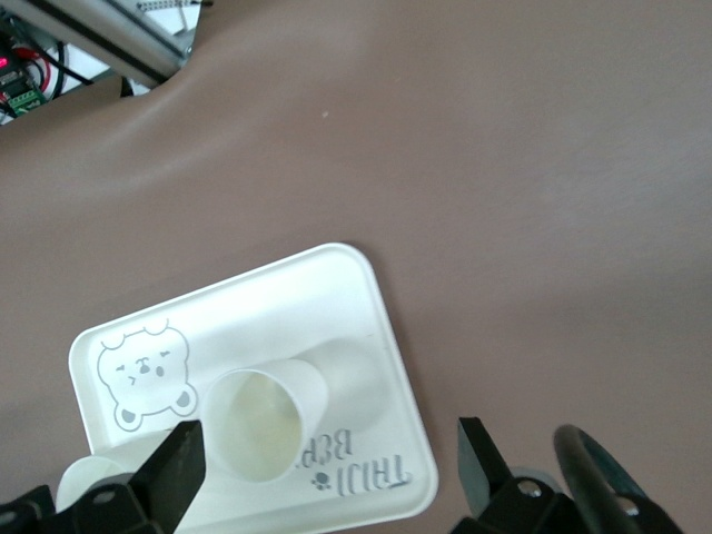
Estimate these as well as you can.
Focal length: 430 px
Query: How far apart are the jaw tips and the tray seen at x=141, y=367? No need to be exact.
Result: 0.31m
